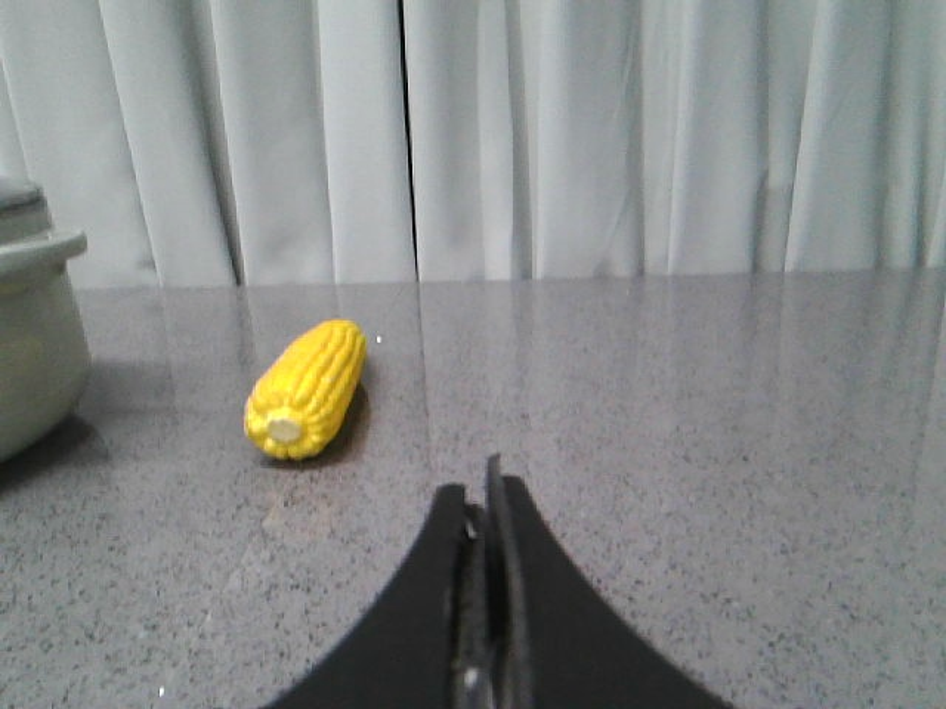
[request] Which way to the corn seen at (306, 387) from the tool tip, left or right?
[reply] Left for the corn seen at (306, 387).
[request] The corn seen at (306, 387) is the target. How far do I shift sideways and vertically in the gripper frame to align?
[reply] Move the gripper 0.090 m left and 0.088 m down.
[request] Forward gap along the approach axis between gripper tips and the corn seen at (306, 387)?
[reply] About 0.251 m.
